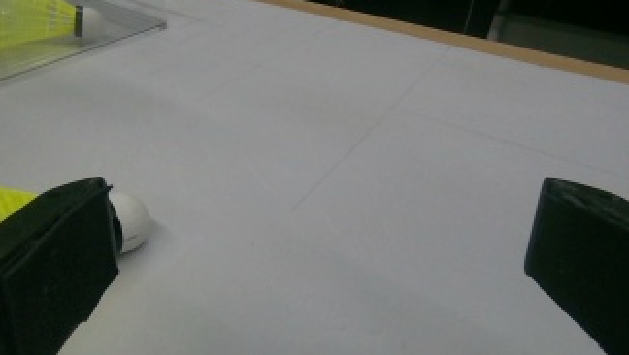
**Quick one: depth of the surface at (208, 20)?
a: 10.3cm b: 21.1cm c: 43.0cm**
c: 43.0cm

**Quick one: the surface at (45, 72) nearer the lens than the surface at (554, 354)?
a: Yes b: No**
b: No

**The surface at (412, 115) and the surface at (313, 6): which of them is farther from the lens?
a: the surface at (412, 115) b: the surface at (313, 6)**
b: the surface at (313, 6)

